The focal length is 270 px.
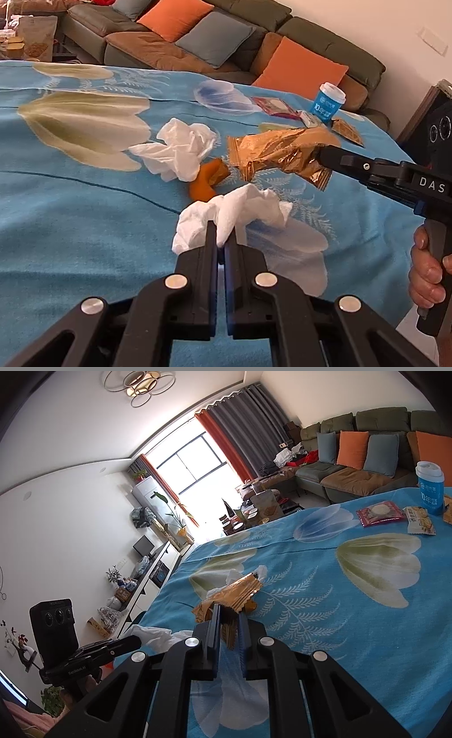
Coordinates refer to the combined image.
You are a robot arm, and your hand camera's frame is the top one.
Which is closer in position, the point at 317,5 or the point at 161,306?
the point at 161,306

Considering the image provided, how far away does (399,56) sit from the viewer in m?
1.327

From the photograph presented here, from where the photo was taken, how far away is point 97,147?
9.23 inches

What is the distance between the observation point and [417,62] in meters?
1.285

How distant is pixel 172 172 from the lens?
0.236 meters

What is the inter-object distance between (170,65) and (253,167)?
48.00 inches

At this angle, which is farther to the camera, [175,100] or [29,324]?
[175,100]

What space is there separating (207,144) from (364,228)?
23.7cm

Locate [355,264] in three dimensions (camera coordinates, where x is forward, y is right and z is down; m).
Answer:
(0.270, 0.146, 0.094)

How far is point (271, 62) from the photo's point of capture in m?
1.393

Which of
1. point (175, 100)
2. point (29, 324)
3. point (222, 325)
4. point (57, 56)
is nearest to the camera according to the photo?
point (29, 324)

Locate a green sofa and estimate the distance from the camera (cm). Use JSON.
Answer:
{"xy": [246, 4], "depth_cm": 150.5}

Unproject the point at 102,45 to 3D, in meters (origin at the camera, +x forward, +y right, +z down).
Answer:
(1.412, -0.783, -0.858)

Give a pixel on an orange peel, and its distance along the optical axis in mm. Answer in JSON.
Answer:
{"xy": [209, 180], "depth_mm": 247}

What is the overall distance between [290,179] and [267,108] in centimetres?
19.2

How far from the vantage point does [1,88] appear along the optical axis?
0.209 metres

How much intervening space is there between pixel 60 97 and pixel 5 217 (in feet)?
0.545

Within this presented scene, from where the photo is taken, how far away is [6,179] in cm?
15.3

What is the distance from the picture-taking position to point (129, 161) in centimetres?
24.3

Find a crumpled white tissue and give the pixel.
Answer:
(237, 218)
